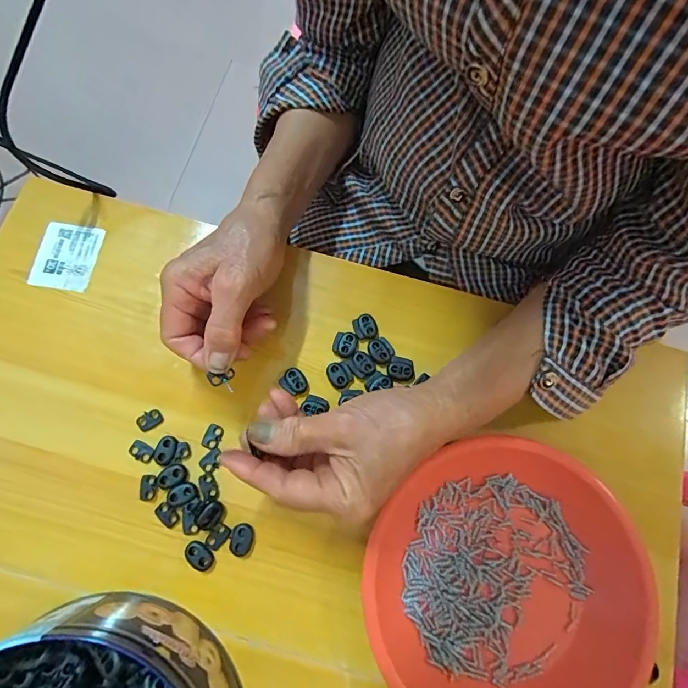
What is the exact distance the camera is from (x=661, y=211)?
0.27 m

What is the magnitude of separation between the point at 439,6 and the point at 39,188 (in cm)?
37.7

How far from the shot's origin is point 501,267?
1.233ft

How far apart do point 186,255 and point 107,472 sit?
17.2cm

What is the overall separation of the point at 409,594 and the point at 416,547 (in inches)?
1.22

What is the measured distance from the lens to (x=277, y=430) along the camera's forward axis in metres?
0.26

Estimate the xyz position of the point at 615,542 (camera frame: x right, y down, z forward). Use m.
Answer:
(0.192, 0.141, 0.302)

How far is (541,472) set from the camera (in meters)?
0.32

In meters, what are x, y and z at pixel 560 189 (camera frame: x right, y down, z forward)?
(0.149, -0.106, 0.294)

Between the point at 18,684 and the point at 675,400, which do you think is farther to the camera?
the point at 675,400

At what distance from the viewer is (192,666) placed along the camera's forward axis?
25.1 cm

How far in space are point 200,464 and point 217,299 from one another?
0.13 meters

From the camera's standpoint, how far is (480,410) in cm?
27.2

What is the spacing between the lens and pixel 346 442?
252 millimetres

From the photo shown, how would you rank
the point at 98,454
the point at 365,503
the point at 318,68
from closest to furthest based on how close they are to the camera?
the point at 365,503 → the point at 98,454 → the point at 318,68

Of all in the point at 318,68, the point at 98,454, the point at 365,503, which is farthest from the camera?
the point at 318,68

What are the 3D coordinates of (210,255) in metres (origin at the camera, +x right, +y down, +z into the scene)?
(-0.089, -0.059, 0.284)

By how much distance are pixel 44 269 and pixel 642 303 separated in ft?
1.52

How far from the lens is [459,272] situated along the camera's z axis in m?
0.39

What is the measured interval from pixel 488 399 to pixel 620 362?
0.317 feet

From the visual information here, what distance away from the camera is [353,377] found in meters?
0.34

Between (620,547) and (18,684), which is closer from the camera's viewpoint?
(18,684)

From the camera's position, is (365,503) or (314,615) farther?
(314,615)
